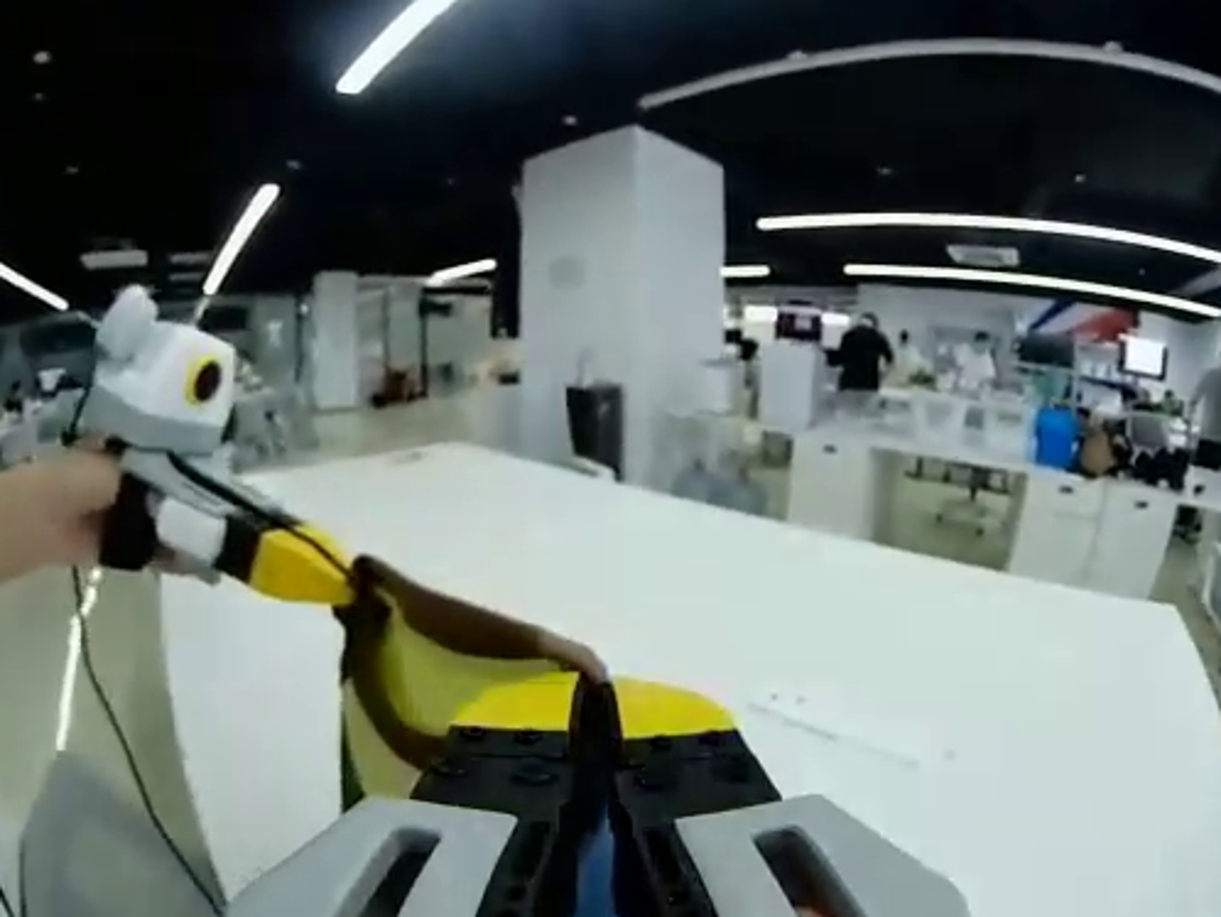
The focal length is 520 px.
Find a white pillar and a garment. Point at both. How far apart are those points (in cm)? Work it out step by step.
White pillar: at (619, 312), depth ≈ 303.5 cm
Garment: at (422, 680), depth ≈ 16.9 cm
Offset in the image plane ≈ 91.6 cm
Depth offset = 303.5 − 16.9 = 286.6 cm
Straight-line distance = √(offset in the image plane² + depth offset²) = √(91.6² + 286.6²) = 300.9 cm
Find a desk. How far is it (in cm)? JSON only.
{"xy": [901, 668], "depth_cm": 56.8}
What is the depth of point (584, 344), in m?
3.238
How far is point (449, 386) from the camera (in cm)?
679.2
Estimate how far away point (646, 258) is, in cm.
297.9
